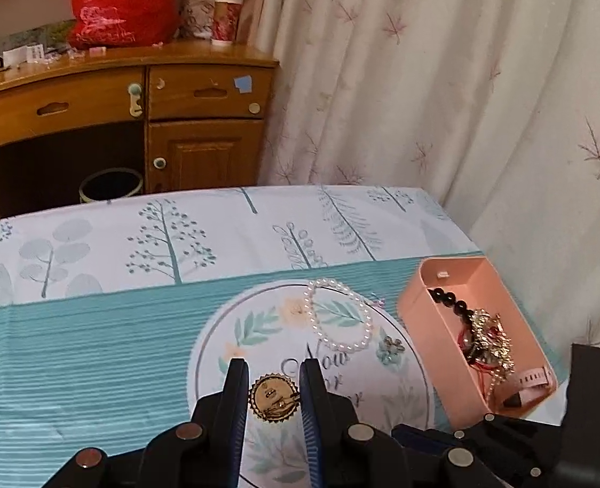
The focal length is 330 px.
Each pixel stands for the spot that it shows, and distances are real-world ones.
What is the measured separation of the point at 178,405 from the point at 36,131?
2.737 feet

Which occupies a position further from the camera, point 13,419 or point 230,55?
point 230,55

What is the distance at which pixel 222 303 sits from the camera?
0.274 m

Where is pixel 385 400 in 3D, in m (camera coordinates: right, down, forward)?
(0.072, 0.125, 0.241)

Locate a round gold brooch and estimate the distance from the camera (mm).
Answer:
(274, 399), 120 mm

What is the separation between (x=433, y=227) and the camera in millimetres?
463

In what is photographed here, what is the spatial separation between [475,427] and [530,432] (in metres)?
0.043

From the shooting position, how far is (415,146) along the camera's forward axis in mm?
594

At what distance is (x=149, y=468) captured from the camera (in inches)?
2.20

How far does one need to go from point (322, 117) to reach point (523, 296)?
1.854 feet

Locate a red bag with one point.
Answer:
(121,0)

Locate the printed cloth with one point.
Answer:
(68, 353)

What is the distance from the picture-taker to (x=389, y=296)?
331 mm

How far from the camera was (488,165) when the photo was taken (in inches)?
18.58

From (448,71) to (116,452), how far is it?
26.02 inches

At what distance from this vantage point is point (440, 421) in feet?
0.776

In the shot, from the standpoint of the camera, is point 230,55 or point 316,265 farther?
point 230,55

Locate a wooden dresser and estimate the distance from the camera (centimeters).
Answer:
[76, 124], 66.7 centimeters

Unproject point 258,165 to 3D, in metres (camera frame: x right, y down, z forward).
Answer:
(-0.128, -0.254, 1.032)

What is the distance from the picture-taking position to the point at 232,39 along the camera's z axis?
2.952 feet

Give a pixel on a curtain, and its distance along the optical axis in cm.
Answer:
[484, 85], 43.5 cm

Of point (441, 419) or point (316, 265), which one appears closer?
point (441, 419)
